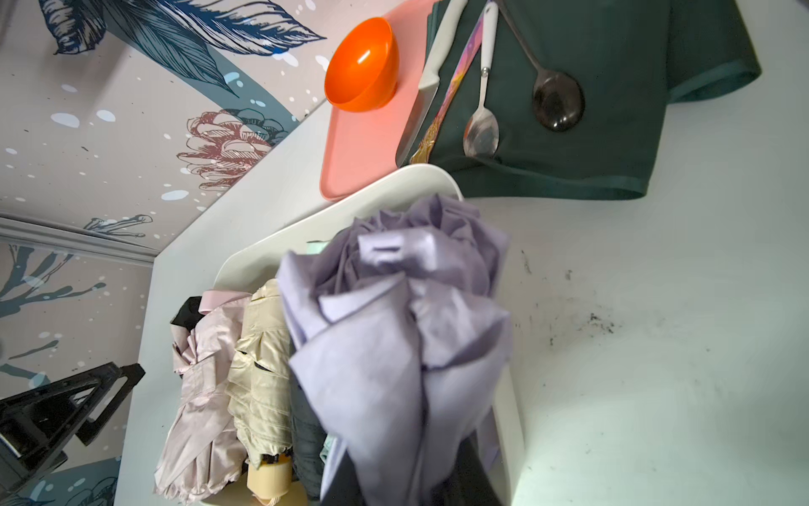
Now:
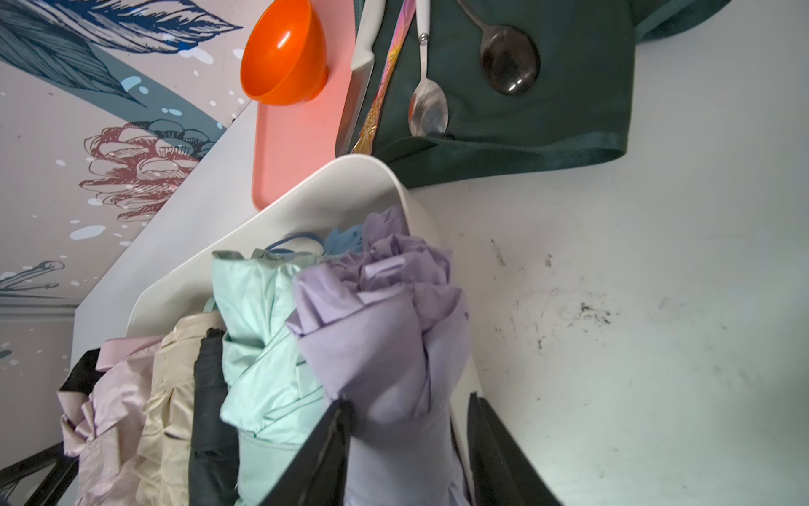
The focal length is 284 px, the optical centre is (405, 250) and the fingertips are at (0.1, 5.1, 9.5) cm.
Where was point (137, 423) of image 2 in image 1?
[227, 356]
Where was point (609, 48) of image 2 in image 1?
[643, 104]
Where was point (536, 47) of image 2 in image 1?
[582, 92]
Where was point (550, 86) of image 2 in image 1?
[589, 128]
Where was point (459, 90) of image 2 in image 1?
[510, 120]
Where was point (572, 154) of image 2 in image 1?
[600, 189]
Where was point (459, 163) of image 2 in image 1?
[503, 183]
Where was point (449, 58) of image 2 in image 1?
[505, 91]
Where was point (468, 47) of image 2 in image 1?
[523, 84]
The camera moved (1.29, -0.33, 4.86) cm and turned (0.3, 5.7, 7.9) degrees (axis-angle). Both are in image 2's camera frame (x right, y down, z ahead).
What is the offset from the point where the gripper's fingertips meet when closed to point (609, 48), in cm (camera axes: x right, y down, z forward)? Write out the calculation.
Match in image 1: (643, 104)
Lens distortion: small
Corrected for the turn = (643, 104) rotated by (-0.3, -5.7, -7.9) degrees = (578, 89)
Shift in y = 89 − 48 = 41 px
Pixels from centre = 89 − 250 = -161 px
Depth = (focal length × move down − pixels from centre × move ahead) / shift = (284 × (-0.33) − (-161) × 4.86) / 41 = (-93.72 − (-782.46)) / 41 = 688.74 / 41 = 16.8 cm
Right of the camera ≈ 12.1 cm
Down from the camera ≈ -11.2 cm
Offset = (right, down, depth) − fingertips = (12.1, -11.2, 16.8) − (0.1, 5.1, 9.5) = (12.0, -16.3, 7.3) cm
Between the fingers? no
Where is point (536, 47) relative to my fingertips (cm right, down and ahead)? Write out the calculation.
Match in image 1: (582, 92)
Lens distortion: small
Corrected for the turn = (582, 92) rotated by (-0.3, -5.7, -7.9) degrees = (523, 82)
Shift in y = 82 − 47 = 35 px
Pixels from centre = 82 − 250 = -168 px
Depth = (focal length × move down − pixels from centre × move ahead) / shift = (284 × (-0.33) − (-168) × 4.86) / 35 = (-93.72 − (-816.48)) / 35 = 722.76 / 35 = 20.7 cm
Right of the camera ≈ 9.5 cm
Down from the camera ≈ -13.9 cm
Offset = (right, down, depth) − fingertips = (9.5, -13.9, 20.7) − (0.1, 5.1, 9.5) = (9.4, -19.0, 11.2) cm
Between the fingers? no
